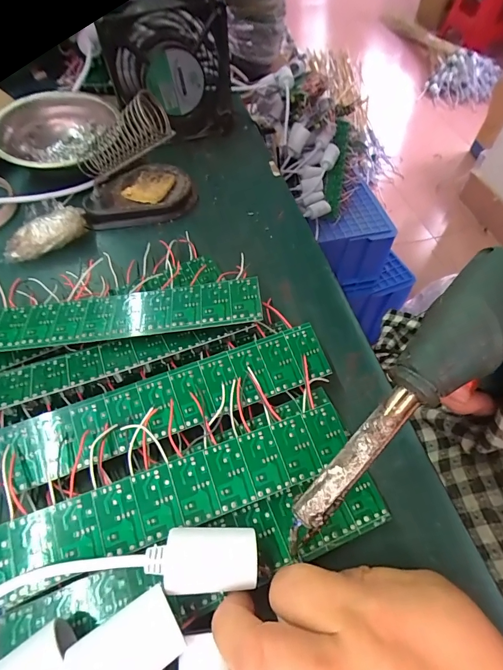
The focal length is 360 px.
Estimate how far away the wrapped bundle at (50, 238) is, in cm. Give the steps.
Edge pixels: (3, 255), (85, 218)
Actual size ≈ 7.8 cm
Size in the image = √((85 - 3)² + (255 - 218)²) = 90 px
Depth = focal length · actual size / size in the image = 360 · 7.8 / 90 = 31.2 cm
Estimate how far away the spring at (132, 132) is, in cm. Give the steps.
Edge pixels: (87, 175), (163, 108)
Actual size ≈ 8.9 cm
Size in the image = √((163 - 87)² + (175 - 108)²) = 101 px
Depth = focal length · actual size / size in the image = 360 · 8.9 / 101 = 31.7 cm
